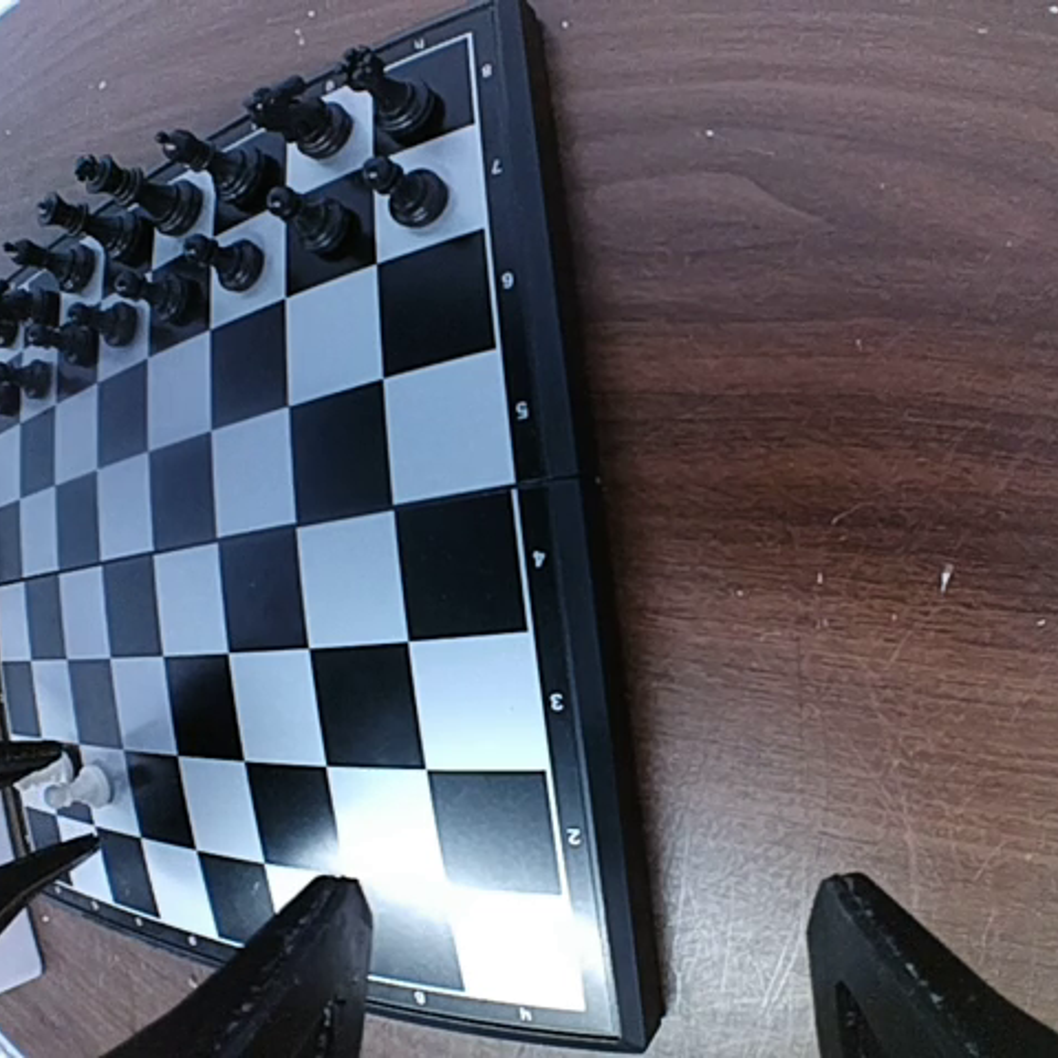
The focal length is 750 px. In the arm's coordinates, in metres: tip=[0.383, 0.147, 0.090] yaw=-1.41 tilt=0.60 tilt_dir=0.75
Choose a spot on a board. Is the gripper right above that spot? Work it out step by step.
Board: at (298, 594)
Where the gripper would land: (710, 781)
Offset right in the image ≈ -0.102 m
Offset up in the image ≈ 0.044 m
Image right, in the arm's axes = (cos(yaw), sin(yaw)) = (cos(-1.41), sin(-1.41)) = (0.160, -0.987)
Image up, in the arm's axes = (-sin(yaw), cos(yaw)) = (0.987, 0.160)
Move = offset right × image right + offset up × image up = -0.102 × (0.160, -0.987) + 0.044 × (0.987, 0.160) = (0.027, 0.108) m
New position = tip + move = (0.383, 0.147) + (0.027, 0.108) = (0.410, 0.255) m
Length of the move = √(0.027² + 0.108²) = 0.111 m
Lined up (within 0.02 m)? 0.111 ≥ 0.02, so no
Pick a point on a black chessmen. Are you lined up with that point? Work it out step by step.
Black chessmen: at (236, 263)
Where the gripper would land: (710, 781)
Offset right in the image ≈ -0.123 m
Offset up in the image ≈ 0.139 m
Image right, in the arm's axes = (cos(yaw), sin(yaw)) = (cos(-1.41), sin(-1.41)) = (0.160, -0.987)
Image up, in the arm's axes = (-sin(yaw), cos(yaw)) = (0.987, 0.160)
Move = offset right × image right + offset up × image up = -0.123 × (0.160, -0.987) + 0.139 × (0.987, 0.160) = (0.118, 0.144) m
New position = tip + move = (0.383, 0.147) + (0.118, 0.144) = (0.501, 0.291) m
Length of the move = √(0.118² + 0.144²) = 0.186 m
Lined up (within 0.02 m)? 0.186 ≥ 0.02, so no
